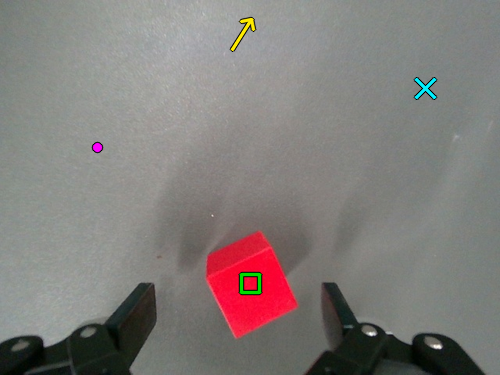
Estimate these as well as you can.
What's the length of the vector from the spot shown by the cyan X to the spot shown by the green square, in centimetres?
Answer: Around 16.0 cm.
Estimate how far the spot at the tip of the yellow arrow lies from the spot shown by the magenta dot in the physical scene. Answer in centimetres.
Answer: About 11.4 cm.
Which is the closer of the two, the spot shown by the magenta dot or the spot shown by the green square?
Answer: Should be the spot shown by the green square.
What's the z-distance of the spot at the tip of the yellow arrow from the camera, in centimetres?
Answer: Estimated at 17.3 cm.
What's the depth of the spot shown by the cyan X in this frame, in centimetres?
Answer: About 18.8 cm from the camera.
